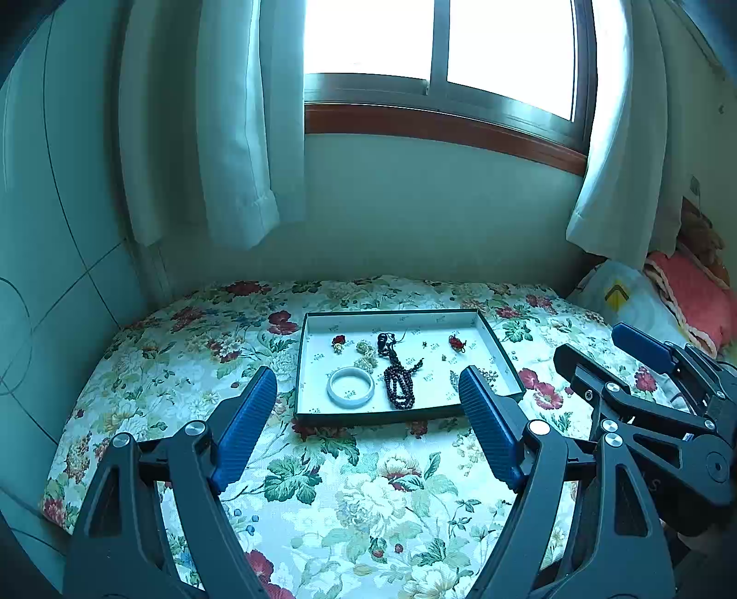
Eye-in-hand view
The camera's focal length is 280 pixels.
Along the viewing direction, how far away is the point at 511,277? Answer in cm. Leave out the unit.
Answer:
80.4
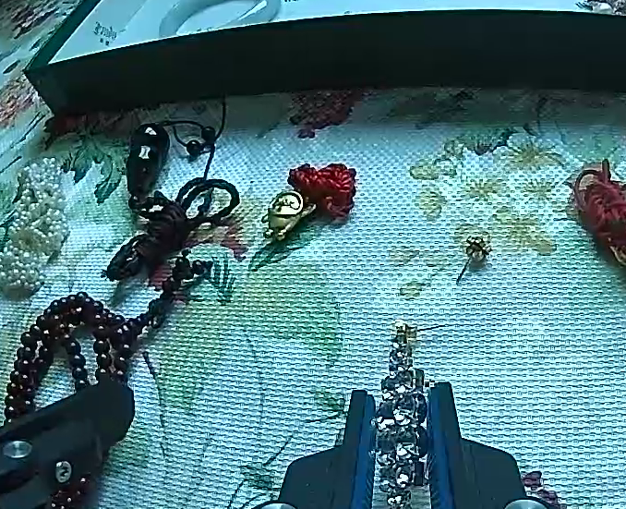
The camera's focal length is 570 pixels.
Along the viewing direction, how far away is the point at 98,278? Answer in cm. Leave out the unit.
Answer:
20.4
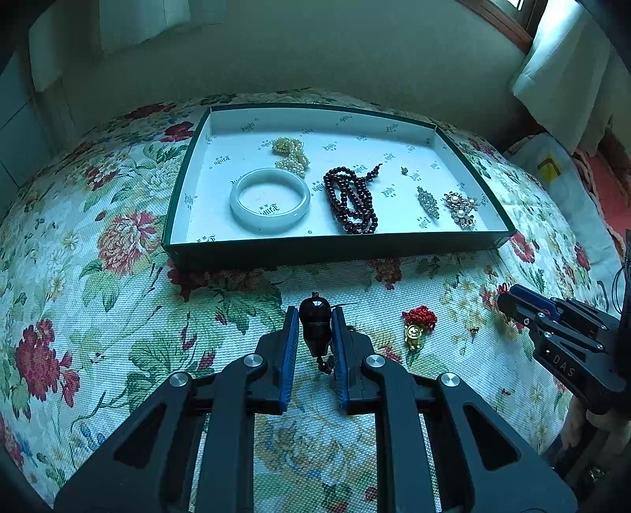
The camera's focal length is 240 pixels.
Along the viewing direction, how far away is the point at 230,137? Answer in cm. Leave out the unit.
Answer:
25.7
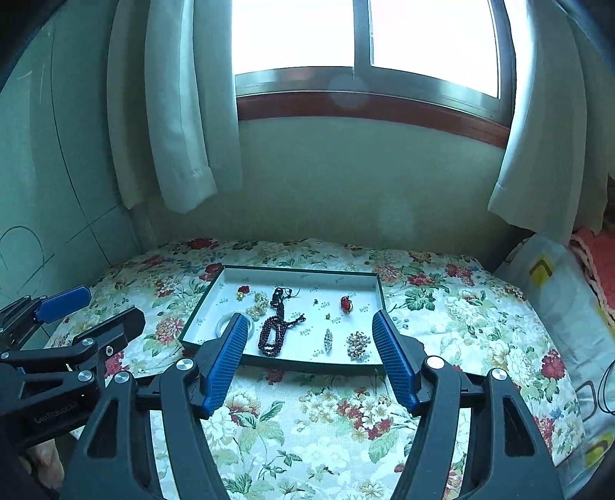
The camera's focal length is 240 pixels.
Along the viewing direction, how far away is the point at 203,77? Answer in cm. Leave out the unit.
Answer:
39.1
